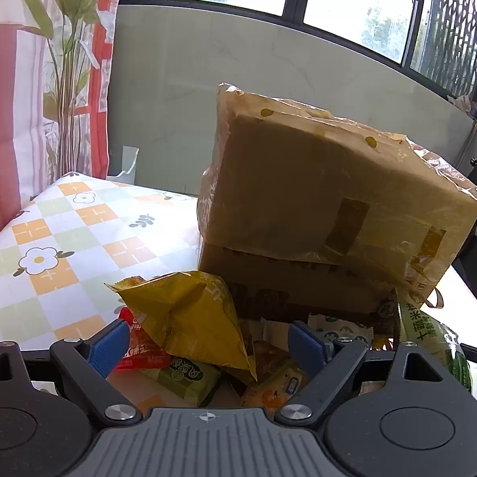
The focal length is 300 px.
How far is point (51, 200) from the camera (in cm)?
46.4
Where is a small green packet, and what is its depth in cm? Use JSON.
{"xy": [186, 379], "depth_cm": 24.5}
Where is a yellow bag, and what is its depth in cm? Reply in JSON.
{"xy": [190, 315], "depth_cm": 22.9}
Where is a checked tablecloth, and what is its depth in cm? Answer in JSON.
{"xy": [54, 231], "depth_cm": 39.9}
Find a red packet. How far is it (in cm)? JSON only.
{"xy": [138, 351], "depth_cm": 25.6}
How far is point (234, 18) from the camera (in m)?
1.047
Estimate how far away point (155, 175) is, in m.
1.519
